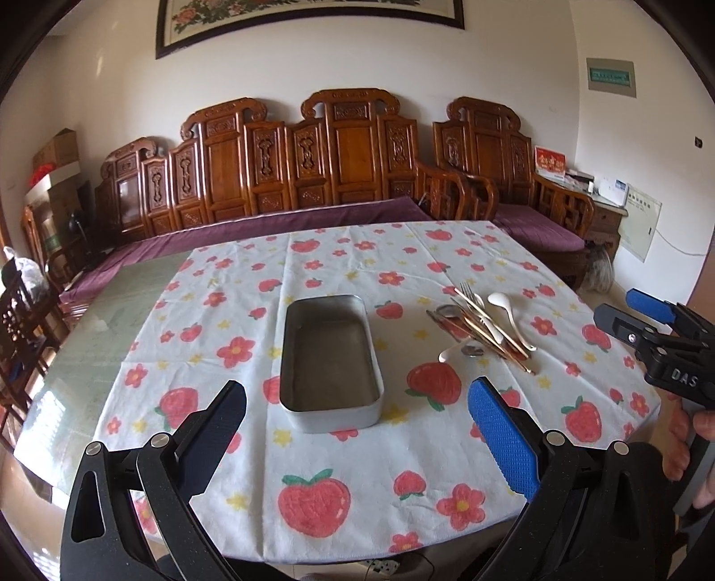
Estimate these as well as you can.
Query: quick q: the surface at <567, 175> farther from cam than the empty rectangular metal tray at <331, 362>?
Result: yes
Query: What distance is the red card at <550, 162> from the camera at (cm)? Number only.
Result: 133
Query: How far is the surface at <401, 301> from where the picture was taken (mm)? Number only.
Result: 520
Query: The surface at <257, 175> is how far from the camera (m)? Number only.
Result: 1.28
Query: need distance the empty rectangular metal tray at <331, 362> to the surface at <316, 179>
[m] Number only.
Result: 1.19
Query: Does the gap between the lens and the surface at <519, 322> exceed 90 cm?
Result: no
